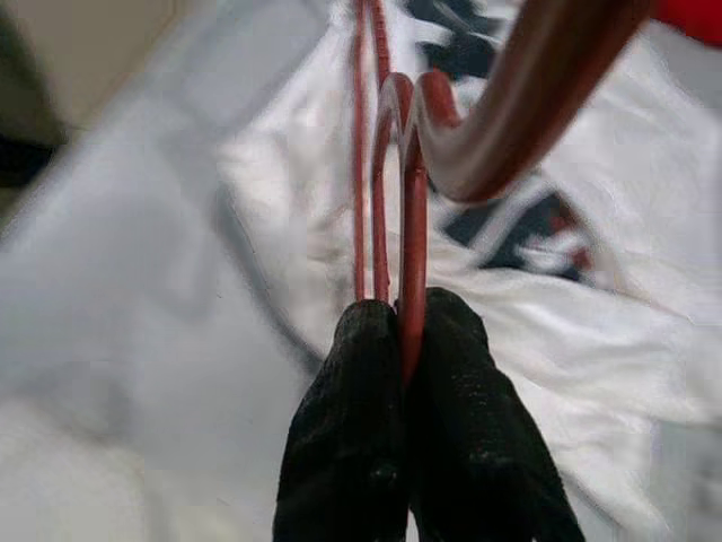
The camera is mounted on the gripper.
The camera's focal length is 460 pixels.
(1) Quick check: how far is the point at x=498, y=22 from the point at x=141, y=385? (in mm)
Solution: about 305 millimeters
(2) Tell me: the point at x=454, y=360 or the point at x=711, y=245, which is nearer the camera?
Solution: the point at x=454, y=360
(3) For my depth test, please say which of the point at x=498, y=22 and the point at x=210, y=394 is the farther object.
Solution: the point at x=498, y=22
(4) Is the separation between the point at x=713, y=413 and the camera under 630 millimeters? Yes or no?
Solution: yes
